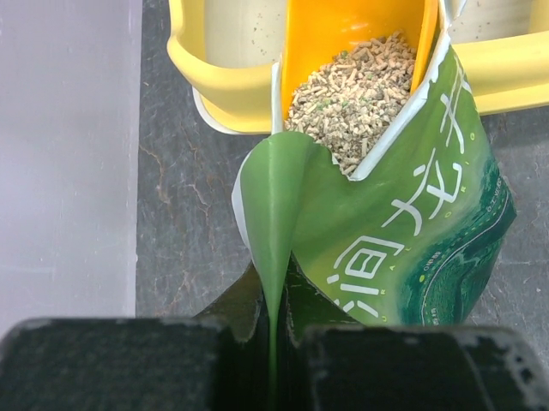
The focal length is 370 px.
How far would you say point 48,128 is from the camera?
0.454 meters

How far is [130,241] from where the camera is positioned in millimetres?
544

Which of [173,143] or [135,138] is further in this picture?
[135,138]

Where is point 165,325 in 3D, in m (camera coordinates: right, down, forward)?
(-0.010, 0.011, 0.034)

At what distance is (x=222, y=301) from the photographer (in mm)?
90

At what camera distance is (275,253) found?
0.097 metres

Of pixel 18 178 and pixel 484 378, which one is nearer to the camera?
pixel 484 378

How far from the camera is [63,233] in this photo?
46.9cm

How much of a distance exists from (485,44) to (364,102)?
131 millimetres

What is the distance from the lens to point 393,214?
6.35 inches

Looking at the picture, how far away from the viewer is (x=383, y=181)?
14.4 centimetres

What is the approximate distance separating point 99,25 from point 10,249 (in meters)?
0.318

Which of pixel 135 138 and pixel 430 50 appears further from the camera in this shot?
pixel 135 138

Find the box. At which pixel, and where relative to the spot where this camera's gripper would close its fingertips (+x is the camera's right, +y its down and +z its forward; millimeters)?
(219, 81), offset (-43, -114, 134)

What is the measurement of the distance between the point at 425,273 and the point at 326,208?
10.9 centimetres

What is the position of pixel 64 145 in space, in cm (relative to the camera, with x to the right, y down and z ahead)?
(-26.6, -7.7, 47.1)

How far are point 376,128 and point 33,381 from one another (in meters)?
0.141

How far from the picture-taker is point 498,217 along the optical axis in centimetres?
22.3
